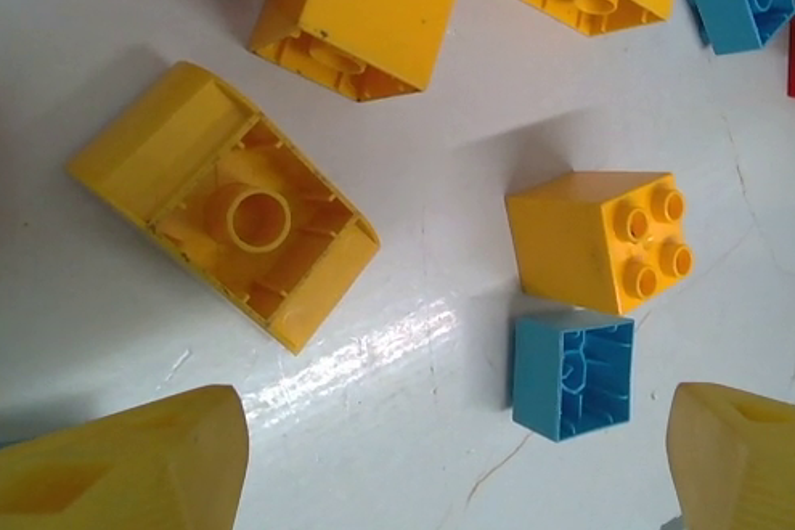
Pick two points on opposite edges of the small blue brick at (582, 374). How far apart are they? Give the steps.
Real span ≈ 3.7 cm
Edges: (511, 372), (630, 376)
Apparent span = √((630 − 511)² + (376 − 372)²) = 119 px
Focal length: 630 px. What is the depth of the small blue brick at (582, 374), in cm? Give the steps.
Distance from the camera = focal length × real span / apparent span = 630 × 3.7 / 119 = 19.6 cm
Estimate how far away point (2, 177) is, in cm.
12.0
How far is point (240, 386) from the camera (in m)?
0.148
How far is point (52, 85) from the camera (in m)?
0.125
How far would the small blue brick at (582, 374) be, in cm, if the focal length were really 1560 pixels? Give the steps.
Distance from the camera = focal length × real span / apparent span = 1560 × 3.7 / 119 = 48.5 cm
